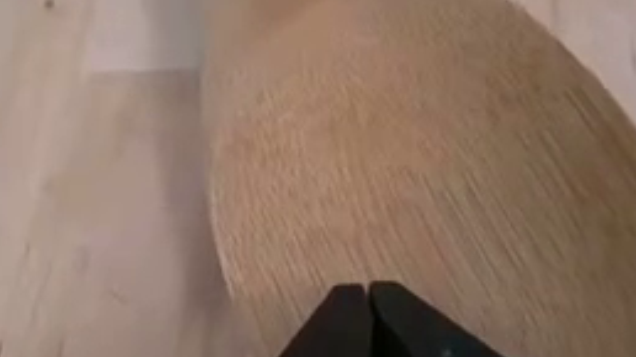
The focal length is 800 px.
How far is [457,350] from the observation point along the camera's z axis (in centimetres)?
7.9

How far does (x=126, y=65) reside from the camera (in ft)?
0.34

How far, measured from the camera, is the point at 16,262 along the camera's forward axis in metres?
0.10

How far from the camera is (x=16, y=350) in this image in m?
0.09

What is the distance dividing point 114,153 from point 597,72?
59 millimetres

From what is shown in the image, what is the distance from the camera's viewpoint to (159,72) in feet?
0.34

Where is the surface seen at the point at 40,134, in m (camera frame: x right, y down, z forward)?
(-0.036, -0.006, 0.104)

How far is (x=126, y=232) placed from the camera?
0.317ft

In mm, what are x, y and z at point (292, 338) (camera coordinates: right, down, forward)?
(-3, 17, 85)

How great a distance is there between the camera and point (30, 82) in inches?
4.21

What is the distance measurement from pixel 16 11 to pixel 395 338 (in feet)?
0.23

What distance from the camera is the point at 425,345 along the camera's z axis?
0.08 m

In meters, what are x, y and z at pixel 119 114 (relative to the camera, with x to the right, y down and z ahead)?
(-0.026, -0.008, 0.103)

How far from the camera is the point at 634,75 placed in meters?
0.09
